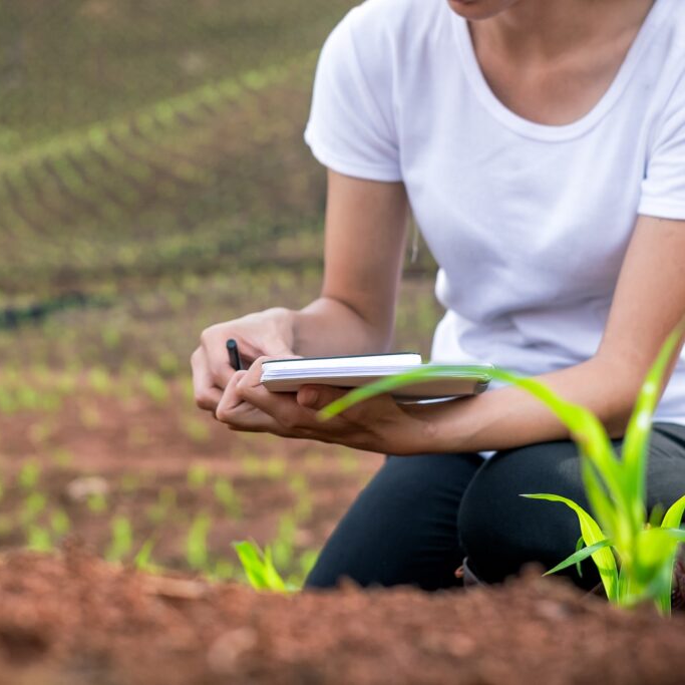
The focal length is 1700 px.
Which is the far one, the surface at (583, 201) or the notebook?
Farther: the surface at (583, 201)

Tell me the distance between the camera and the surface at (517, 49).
The depth is 5.0 feet.

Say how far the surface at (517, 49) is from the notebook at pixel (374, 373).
It's about 1.4 feet.

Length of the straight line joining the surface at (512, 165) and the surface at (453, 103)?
Close to 0.3 feet.

